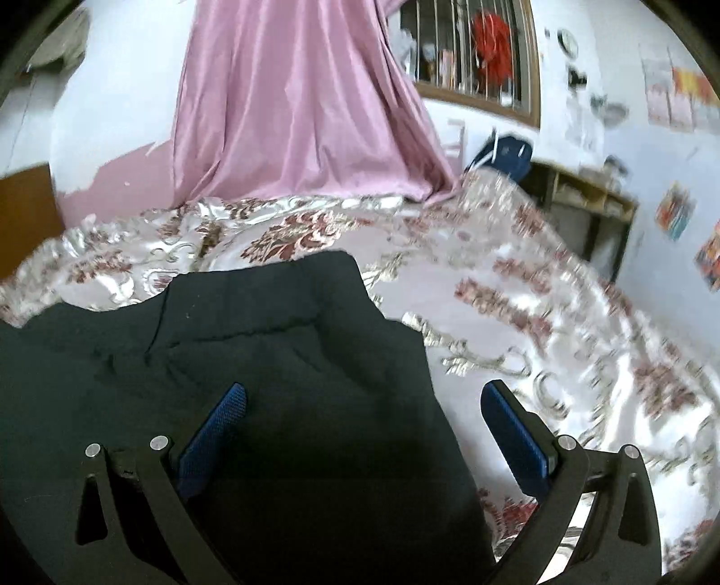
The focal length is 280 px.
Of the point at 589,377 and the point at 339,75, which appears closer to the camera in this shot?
the point at 589,377

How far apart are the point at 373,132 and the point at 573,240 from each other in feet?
5.239

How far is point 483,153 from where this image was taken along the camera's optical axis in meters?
1.057

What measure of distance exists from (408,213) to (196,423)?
32.12 inches

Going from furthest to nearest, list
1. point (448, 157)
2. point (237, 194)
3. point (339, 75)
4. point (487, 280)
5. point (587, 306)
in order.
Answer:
point (448, 157)
point (237, 194)
point (339, 75)
point (587, 306)
point (487, 280)

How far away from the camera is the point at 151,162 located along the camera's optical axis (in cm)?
80.8

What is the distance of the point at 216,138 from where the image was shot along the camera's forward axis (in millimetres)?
803

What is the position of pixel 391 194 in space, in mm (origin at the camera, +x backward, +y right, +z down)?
(-895, 102, -375)

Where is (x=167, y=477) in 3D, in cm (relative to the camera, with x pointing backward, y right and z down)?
(-4.8, -5.0, 4.5)

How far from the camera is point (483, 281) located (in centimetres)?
35.7

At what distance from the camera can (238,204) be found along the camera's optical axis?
2.484 feet

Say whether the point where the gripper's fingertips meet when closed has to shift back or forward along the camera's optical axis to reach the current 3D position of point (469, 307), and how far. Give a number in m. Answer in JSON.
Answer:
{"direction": "forward", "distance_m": 0.101}

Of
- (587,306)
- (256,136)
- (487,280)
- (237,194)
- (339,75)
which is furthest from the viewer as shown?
(237,194)

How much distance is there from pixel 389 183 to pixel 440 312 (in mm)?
882

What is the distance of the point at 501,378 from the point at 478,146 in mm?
1316

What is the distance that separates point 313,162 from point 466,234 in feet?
2.040

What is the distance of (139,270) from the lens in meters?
0.347

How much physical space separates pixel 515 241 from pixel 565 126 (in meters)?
1.302

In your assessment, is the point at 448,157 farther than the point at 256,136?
Yes

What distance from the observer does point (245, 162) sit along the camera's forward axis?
34.78 inches

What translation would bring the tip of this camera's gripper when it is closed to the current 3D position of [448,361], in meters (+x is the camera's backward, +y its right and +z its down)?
(-0.044, 0.056, 0.001)

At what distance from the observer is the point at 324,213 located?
0.415 m

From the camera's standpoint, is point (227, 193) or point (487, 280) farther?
point (227, 193)

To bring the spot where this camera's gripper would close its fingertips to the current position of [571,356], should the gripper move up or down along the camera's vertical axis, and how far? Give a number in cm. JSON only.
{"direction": "down", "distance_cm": 2.7}

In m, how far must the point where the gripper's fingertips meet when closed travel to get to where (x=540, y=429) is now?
0.083

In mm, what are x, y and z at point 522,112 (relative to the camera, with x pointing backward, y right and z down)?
(-1024, 858, -1020)

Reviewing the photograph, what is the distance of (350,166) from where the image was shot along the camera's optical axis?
0.947 meters
